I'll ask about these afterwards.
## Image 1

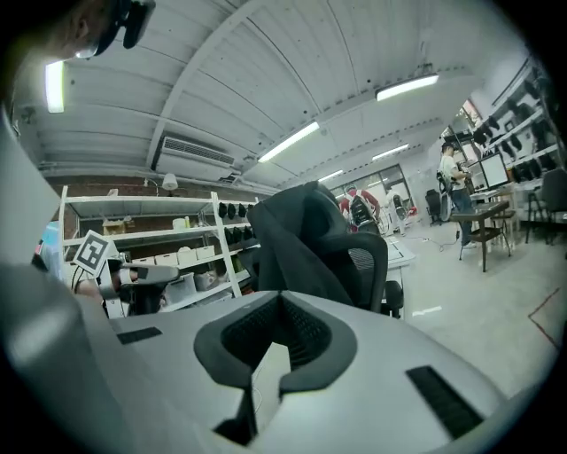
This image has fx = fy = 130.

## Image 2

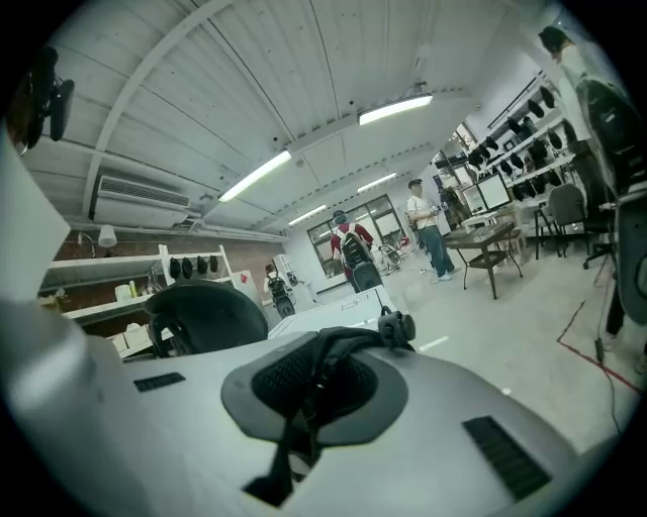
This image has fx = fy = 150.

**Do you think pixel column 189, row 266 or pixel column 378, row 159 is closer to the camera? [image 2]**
pixel column 189, row 266

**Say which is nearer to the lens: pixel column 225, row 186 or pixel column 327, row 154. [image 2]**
pixel column 225, row 186

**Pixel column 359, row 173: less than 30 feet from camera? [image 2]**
yes

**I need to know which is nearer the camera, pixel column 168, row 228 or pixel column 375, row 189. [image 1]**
pixel column 168, row 228

